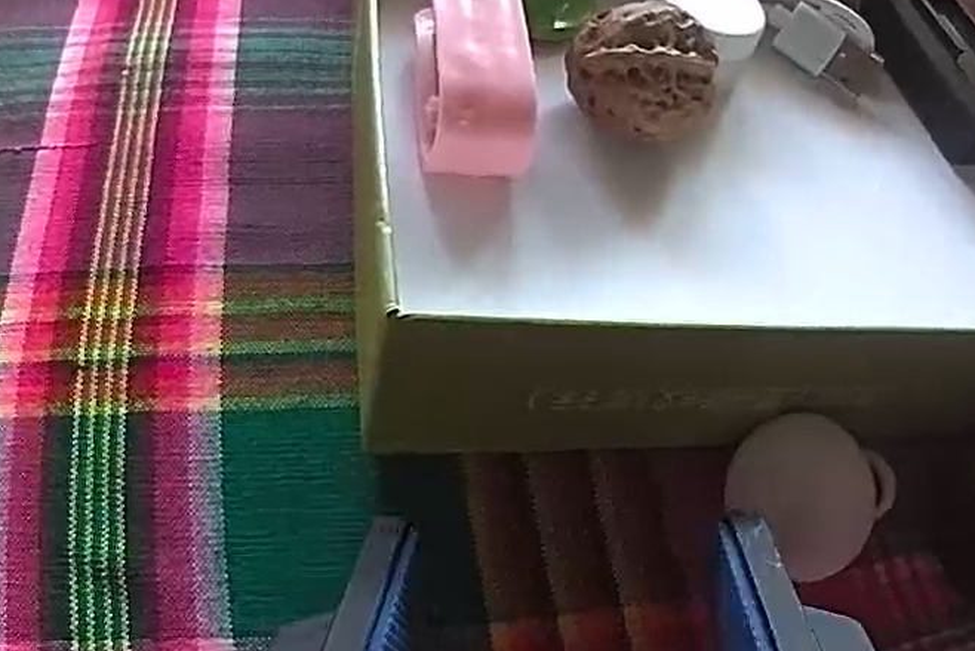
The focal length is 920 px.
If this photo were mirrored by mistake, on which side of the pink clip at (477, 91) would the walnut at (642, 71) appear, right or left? left
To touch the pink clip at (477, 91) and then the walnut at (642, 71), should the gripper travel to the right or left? right
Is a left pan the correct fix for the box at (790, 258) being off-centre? no
